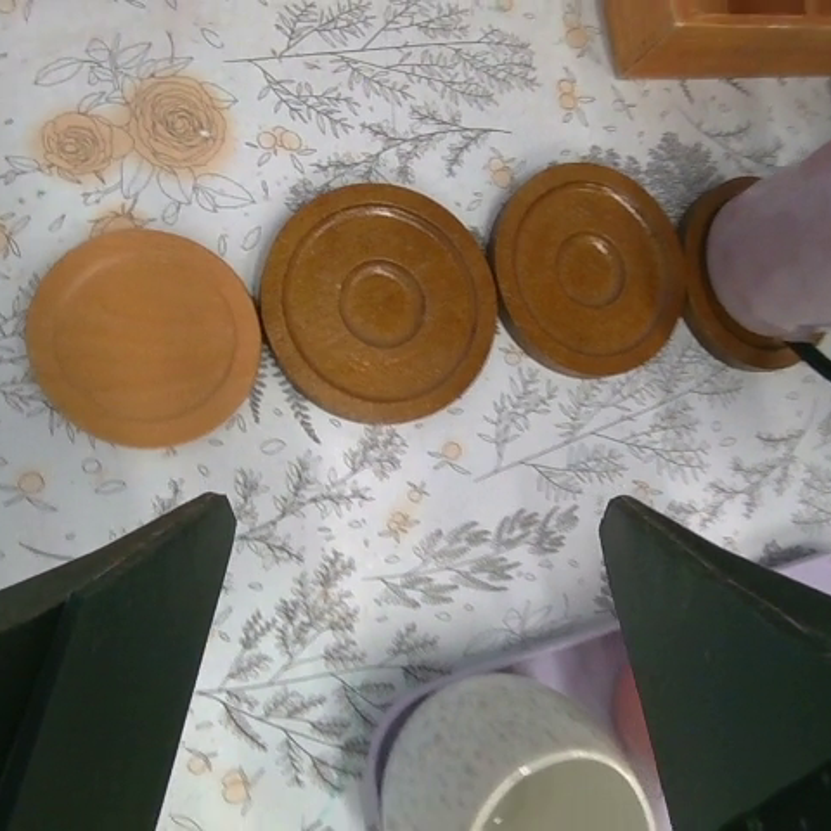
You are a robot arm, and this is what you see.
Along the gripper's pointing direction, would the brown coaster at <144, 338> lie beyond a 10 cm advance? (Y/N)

Y

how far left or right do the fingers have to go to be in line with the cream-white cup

Right: 2.7 cm

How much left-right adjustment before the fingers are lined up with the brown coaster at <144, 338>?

Left: 11.2 cm

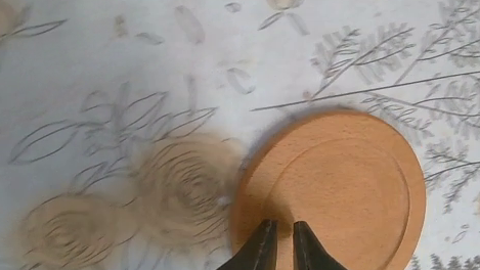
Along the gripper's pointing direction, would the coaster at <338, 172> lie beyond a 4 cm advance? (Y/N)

N

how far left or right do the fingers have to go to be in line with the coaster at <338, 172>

Right: 2.2 cm

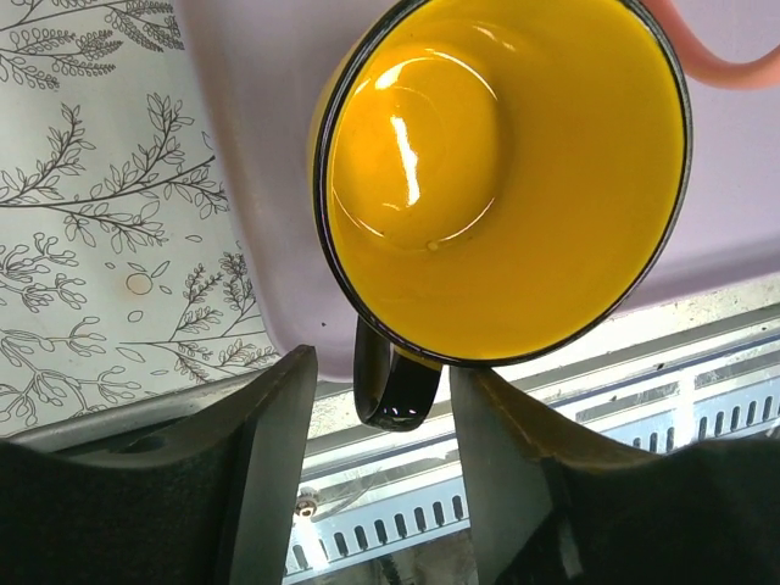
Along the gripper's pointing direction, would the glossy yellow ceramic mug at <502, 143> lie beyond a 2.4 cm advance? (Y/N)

Y

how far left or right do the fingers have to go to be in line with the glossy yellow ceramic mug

Right: 3.7 cm

